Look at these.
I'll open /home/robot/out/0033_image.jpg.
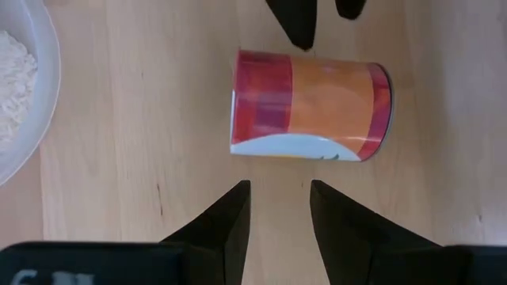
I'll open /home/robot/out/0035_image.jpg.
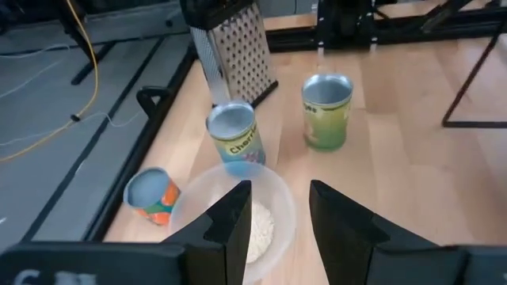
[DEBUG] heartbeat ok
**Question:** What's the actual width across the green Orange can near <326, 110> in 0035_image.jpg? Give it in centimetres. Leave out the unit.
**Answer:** 5.8

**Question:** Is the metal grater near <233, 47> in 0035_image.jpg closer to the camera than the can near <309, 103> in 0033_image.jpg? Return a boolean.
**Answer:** false

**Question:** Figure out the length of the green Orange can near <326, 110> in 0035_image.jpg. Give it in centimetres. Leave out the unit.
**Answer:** 11.1

